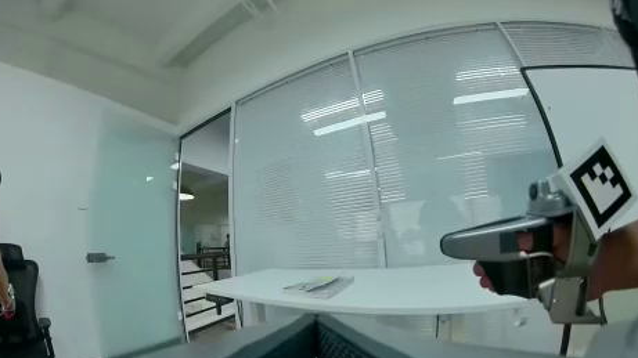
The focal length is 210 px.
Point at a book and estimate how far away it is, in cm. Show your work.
Location: (320, 288)
Edges: (284, 289), (349, 286)
Size in the image = sqrt((349 - 284)^2 + (289 - 286)^2) = 65 px
Actual size: about 24.0 cm
Depth = focal length * actual size / size in the image = 210 * 24.0 / 65 = 77.5 cm
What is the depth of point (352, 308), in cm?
55.8
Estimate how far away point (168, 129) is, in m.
1.956
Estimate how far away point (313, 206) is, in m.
1.295
